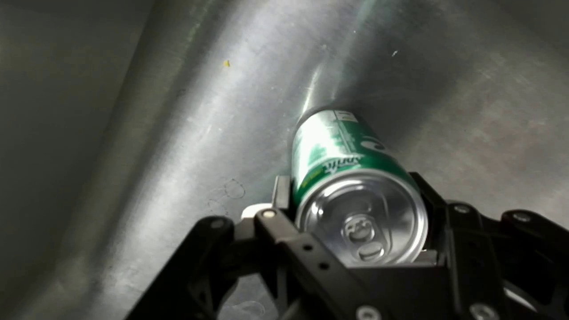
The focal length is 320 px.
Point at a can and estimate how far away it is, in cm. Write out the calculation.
Pixel: (356, 196)
Edges: (292, 194), (413, 181)
Size in the image = √((413 − 292)² + (194 − 181)²) = 122 px
Physical size ≈ 5.1 cm
Distance from the camera = focal length × physical size / size in the image = 320 × 5.1 / 122 = 13.4 cm
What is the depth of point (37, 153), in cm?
15.9
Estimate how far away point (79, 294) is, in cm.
27.0
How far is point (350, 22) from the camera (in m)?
0.195
